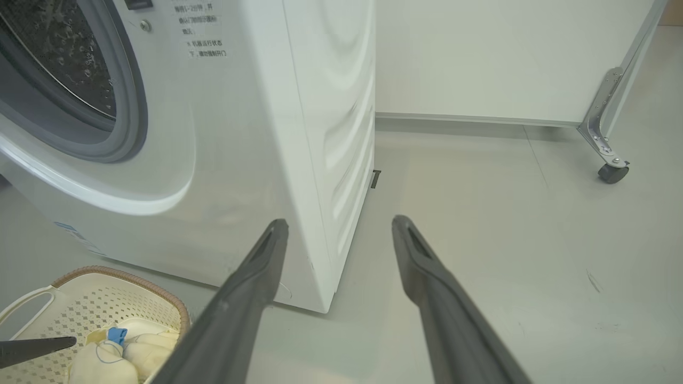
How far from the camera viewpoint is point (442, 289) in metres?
0.079

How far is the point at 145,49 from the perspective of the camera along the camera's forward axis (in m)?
0.202

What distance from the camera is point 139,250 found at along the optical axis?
18.55 inches

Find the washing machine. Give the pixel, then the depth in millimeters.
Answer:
(240, 133), 211 millimeters

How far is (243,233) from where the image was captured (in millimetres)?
321

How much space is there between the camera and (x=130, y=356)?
33.7 centimetres

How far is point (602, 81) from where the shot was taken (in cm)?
66.0

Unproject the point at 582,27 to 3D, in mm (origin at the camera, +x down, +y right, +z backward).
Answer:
(-388, 574, -598)

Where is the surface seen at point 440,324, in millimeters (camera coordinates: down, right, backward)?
(36, 27, -71)

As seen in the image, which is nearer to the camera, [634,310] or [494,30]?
[634,310]

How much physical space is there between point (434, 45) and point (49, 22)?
74.2 cm

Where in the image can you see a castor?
[611, 173]

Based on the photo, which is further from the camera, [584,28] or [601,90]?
[601,90]

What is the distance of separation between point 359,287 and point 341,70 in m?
0.371

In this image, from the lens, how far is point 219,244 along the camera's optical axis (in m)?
0.361

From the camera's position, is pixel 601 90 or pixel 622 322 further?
pixel 601 90

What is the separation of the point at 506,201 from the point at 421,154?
0.874ft

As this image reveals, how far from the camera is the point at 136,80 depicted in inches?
8.90

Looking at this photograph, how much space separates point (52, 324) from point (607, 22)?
4.063 feet
